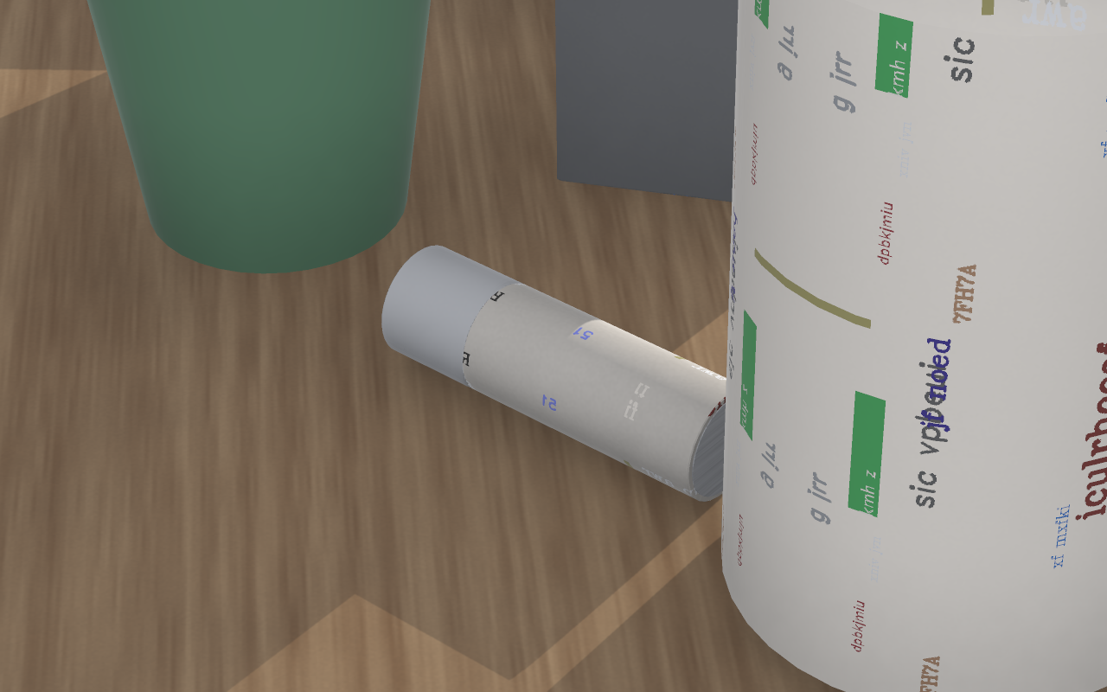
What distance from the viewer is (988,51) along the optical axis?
1.226 feet

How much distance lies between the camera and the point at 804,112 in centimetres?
39.5

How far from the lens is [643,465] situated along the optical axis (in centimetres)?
49.1

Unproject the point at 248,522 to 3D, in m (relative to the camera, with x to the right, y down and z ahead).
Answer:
(-0.052, 0.030, 0.491)

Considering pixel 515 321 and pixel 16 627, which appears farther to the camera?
pixel 515 321

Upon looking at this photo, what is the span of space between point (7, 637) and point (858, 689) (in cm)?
13.8

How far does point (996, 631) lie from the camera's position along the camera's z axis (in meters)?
0.43

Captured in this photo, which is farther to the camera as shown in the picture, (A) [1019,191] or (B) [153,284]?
(B) [153,284]

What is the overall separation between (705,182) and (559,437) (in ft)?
0.27

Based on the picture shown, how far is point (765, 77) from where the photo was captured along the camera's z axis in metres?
0.40

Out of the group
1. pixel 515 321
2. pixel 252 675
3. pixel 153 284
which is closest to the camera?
pixel 252 675

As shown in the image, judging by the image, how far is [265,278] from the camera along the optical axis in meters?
0.55

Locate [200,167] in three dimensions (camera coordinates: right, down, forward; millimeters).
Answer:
(-66, -33, 535)

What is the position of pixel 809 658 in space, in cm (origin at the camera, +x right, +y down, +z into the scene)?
(4.0, 4.9, 44.8)

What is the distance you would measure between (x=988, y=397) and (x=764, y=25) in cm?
6.1

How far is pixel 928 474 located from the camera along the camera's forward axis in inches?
16.38

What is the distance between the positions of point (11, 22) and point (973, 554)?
29.3 centimetres

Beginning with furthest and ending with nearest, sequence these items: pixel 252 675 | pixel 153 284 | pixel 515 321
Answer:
pixel 153 284, pixel 515 321, pixel 252 675

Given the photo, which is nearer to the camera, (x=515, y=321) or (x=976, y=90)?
(x=976, y=90)

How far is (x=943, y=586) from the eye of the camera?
0.43 meters

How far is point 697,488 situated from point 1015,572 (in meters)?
0.08

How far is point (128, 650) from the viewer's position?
46.5 centimetres

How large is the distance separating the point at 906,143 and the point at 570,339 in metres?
0.12
